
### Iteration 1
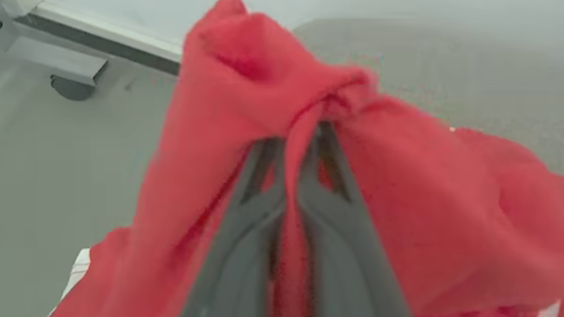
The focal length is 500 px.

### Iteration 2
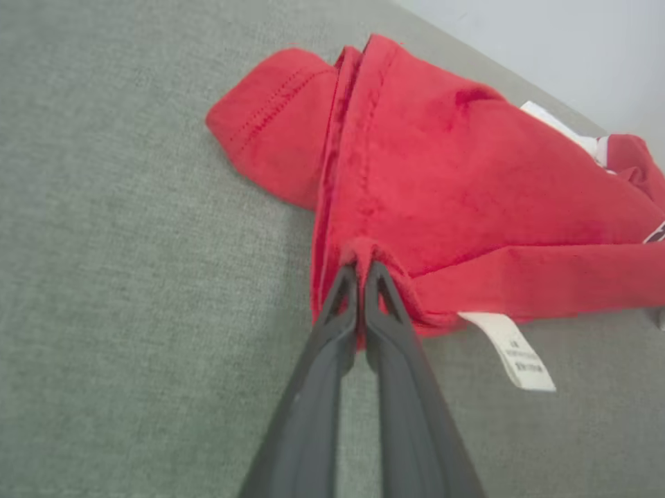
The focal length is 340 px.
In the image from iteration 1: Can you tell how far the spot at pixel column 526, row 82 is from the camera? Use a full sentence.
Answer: From where the picture was taken, the spot at pixel column 526, row 82 is about 19.8 inches away.
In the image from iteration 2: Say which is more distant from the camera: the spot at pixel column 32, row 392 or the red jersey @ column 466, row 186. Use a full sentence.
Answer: Between the spot at pixel column 32, row 392 and the red jersey @ column 466, row 186, the more distant from the lens is the red jersey @ column 466, row 186.
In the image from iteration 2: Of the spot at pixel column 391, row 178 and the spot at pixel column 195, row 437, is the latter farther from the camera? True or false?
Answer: false
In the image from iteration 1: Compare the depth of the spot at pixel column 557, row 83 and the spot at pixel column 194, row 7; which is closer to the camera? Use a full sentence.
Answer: In the comparison between the spot at pixel column 557, row 83 and the spot at pixel column 194, row 7, the closer to the camera is the spot at pixel column 557, row 83.
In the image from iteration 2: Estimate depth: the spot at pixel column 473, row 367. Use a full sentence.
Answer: The camera sees the spot at pixel column 473, row 367 at a depth of 6.0 inches.
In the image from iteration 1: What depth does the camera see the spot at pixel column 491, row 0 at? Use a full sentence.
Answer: The camera sees the spot at pixel column 491, row 0 at a depth of 18.0 inches.
